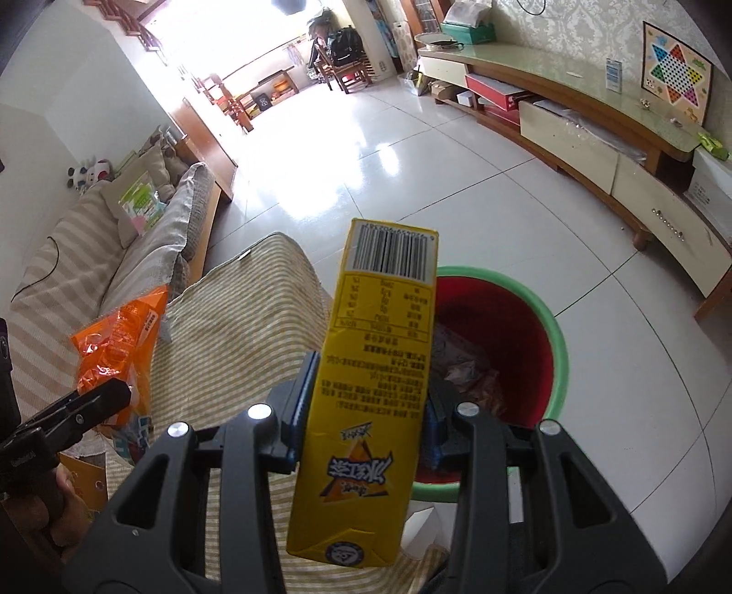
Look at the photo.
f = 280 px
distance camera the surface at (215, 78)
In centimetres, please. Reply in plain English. The range from the camera to the surface at (215, 78) is 235.5 cm.
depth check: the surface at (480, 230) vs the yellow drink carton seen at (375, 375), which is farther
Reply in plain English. Out of the surface at (480, 230) and the yellow drink carton seen at (375, 375), the one further from the camera is the surface at (480, 230).
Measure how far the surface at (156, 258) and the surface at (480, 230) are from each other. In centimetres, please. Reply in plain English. Measured point to point, the surface at (156, 258) and the surface at (480, 230) are 116.0 cm apart.
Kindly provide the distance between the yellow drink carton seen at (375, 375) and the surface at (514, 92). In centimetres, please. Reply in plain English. The distance of the yellow drink carton seen at (375, 375) from the surface at (514, 92) is about 121.6 cm.
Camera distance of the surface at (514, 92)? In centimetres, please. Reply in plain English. From where the picture was taken, the surface at (514, 92) is about 79.3 cm away.
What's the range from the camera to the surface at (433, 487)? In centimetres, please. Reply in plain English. The distance from the camera to the surface at (433, 487) is 18.5 cm.
